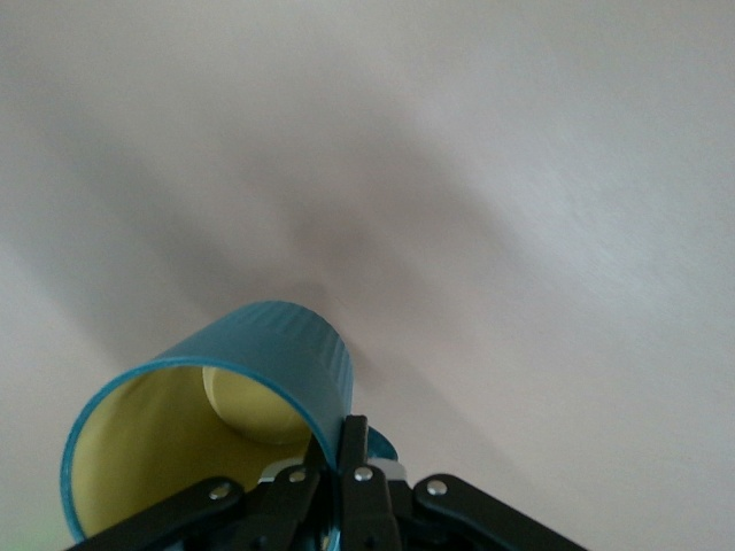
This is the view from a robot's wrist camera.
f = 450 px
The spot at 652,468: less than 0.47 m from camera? yes
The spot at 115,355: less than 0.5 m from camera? yes
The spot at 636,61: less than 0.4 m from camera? yes
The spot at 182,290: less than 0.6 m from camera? yes
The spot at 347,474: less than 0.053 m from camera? no
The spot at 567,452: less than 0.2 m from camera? no
